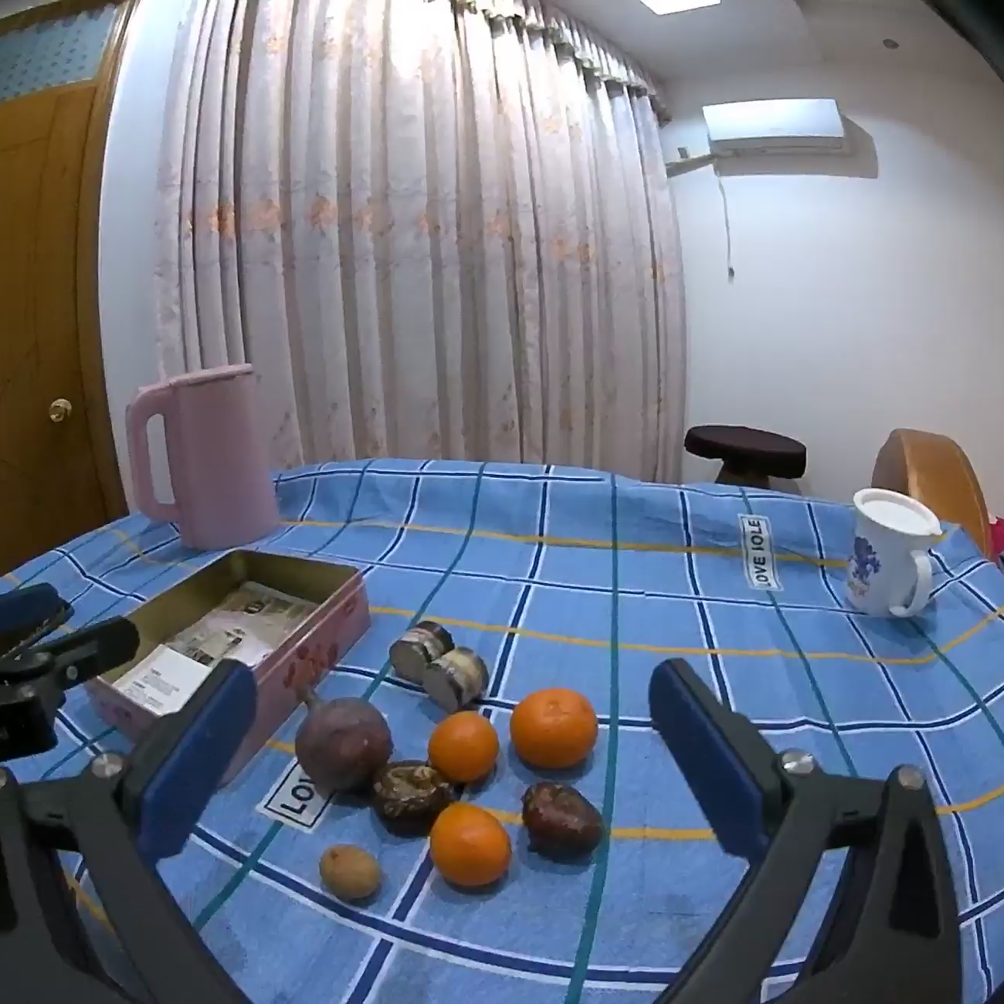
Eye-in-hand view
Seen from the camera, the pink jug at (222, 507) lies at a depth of 20.7 inches.
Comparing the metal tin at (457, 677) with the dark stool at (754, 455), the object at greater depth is the dark stool.
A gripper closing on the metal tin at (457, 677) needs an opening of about 1.5 inches.
